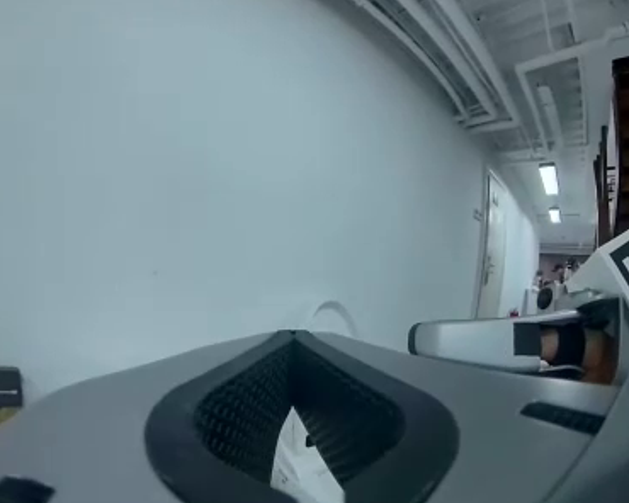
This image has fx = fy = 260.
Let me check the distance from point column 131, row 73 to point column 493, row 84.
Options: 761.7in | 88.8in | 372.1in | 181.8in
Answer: 88.8in
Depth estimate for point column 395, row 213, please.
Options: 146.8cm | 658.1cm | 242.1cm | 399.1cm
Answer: 146.8cm
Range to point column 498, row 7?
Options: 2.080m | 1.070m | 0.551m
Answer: 1.070m
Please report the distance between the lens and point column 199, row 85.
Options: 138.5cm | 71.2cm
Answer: 71.2cm
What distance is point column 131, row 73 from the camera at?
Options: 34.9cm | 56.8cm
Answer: 56.8cm
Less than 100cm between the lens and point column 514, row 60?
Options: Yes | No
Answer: No
